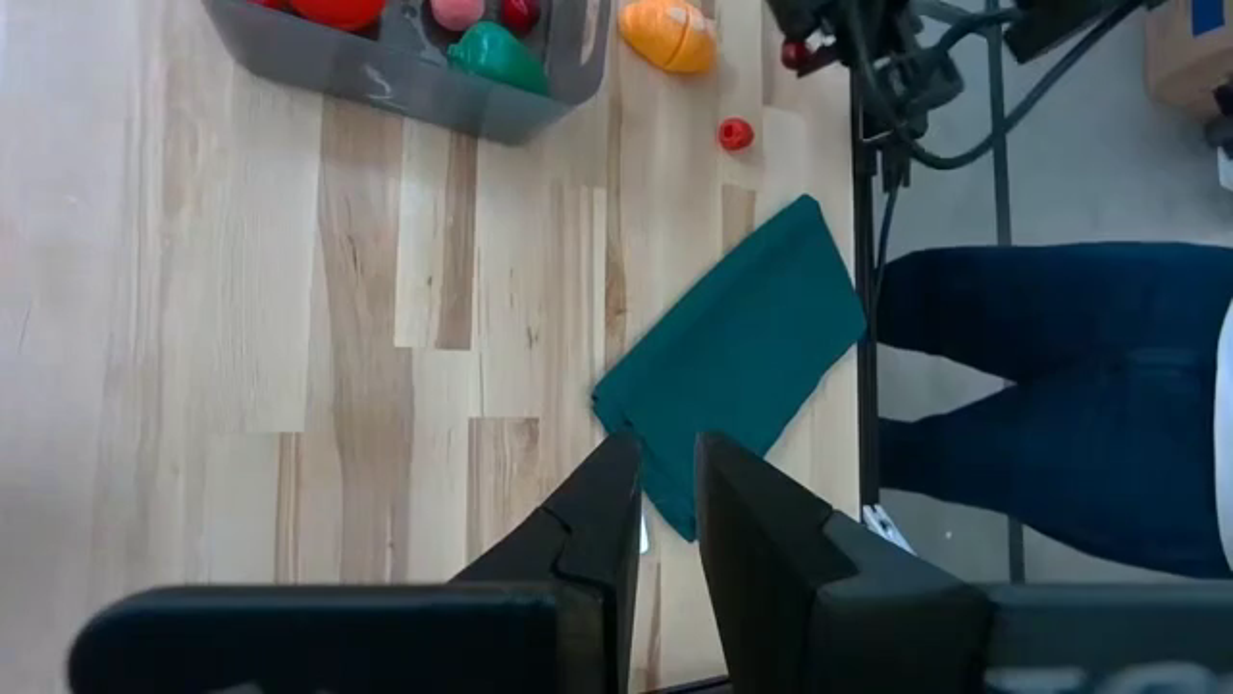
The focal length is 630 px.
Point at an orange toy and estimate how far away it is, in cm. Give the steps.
Position in the image: (679, 49)
Endpoints: (623, 36), (713, 36)
Apparent size = 713 - 623 = 90 px
True size ≈ 6.3 cm
Distance from the camera = focal length · true size / apparent size = 630 · 6.3 / 90 = 44.1 cm
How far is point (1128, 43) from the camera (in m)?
2.479
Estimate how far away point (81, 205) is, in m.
0.298
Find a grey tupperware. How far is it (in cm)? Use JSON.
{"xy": [382, 68], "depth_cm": 31.3}
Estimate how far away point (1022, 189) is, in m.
2.116
